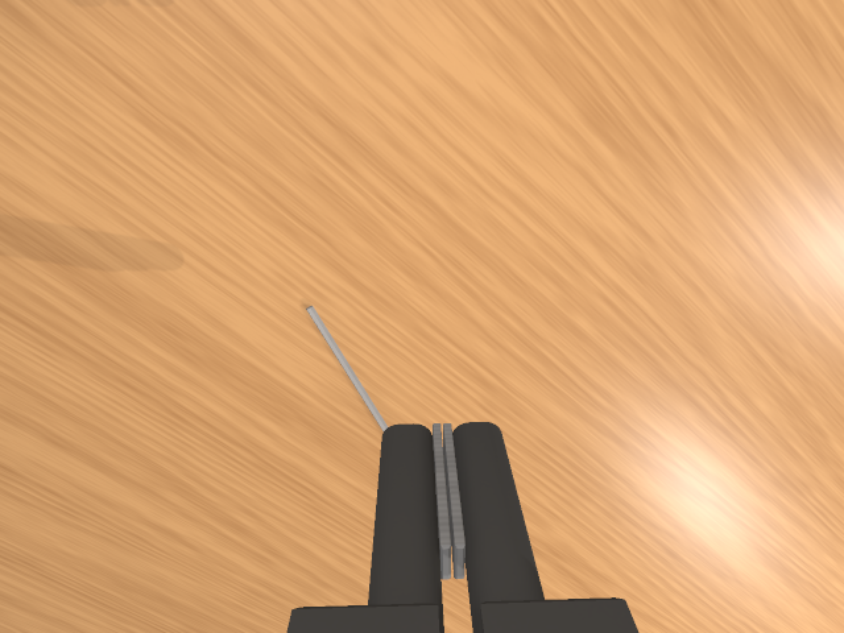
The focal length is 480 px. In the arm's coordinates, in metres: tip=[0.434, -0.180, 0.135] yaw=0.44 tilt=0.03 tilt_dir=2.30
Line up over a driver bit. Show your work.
Driver bit: at (346, 367)
Where the gripper would land: (432, 311)
Offset right in the image ≈ -0.036 m
Offset up in the image ≈ -0.023 m
Image right, in the arm's axes = (cos(yaw), sin(yaw)) = (cos(0.44), sin(0.44)) = (0.905, 0.426)
Image up, in the arm's axes = (-sin(yaw), cos(yaw)) = (-0.426, 0.905)
Move = offset right × image right + offset up × image up = -0.036 × (0.905, 0.426) + (-0.023) × (-0.426, 0.905) = (-0.023, -0.036) m
Target = tip + move = (0.434, -0.180) + (-0.023, -0.036) = (0.411, -0.216) m
Length of the move = √((-0.023)² + (-0.036)²) = 0.043 m
Lined up to begin with (within 0.02 m)? 0.043 ≥ 0.02, so no
